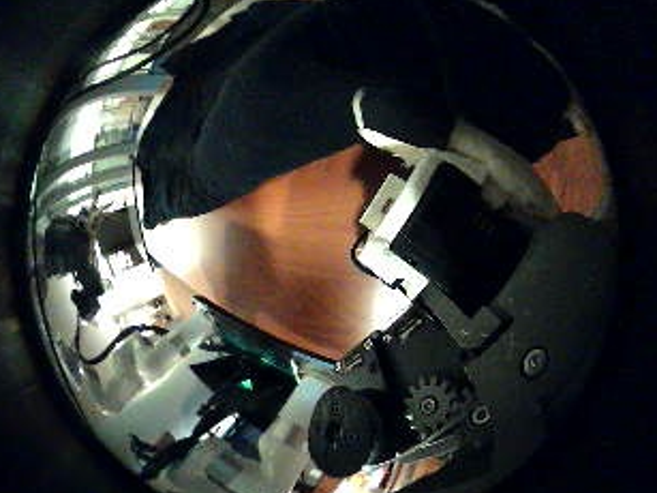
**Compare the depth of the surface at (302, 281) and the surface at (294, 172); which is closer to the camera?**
the surface at (294, 172)

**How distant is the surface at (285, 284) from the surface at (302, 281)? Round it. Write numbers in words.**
two centimetres

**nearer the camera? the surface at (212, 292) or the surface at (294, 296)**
the surface at (294, 296)

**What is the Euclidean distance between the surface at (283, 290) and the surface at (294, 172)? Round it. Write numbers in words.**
twelve centimetres

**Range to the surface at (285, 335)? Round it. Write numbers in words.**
twenty centimetres

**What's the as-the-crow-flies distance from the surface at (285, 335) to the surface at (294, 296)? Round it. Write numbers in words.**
eight centimetres

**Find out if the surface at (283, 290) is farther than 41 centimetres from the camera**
nope

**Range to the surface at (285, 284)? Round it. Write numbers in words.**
sixteen centimetres

